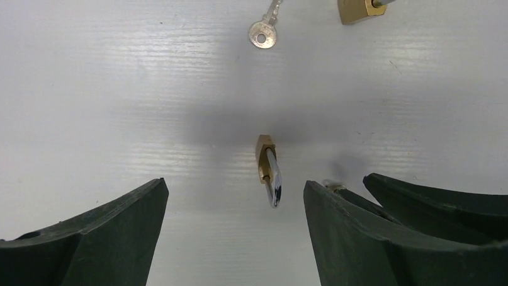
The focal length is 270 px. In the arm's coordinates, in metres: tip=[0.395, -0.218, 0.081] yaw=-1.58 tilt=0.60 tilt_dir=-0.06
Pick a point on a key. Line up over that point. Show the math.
Key: pixel (262, 31)
Where the gripper would land: (236, 150)
Gap right in the picture ≈ 0.017 m
Gap up in the picture ≈ 0.086 m
Picture right, in the arm's axes = (cos(yaw), sin(yaw)) = (cos(-1.58), sin(-1.58)) = (-0.009, -1.000)
Picture up, in the arm's axes = (-sin(yaw), cos(yaw)) = (1.000, -0.009)
Move = gap right × picture right + gap up × picture up = 0.017 × (-0.009, -1.000) + 0.086 × (1.000, -0.009) = (0.086, -0.018) m
Goal = tip + move = (0.395, -0.218) + (0.086, -0.018) = (0.481, -0.236) m
Distance to move = √(0.086² + (-0.018)²) = 0.088 m
Lined up to begin with (within 0.02 m)? 0.088 ≥ 0.02, so no
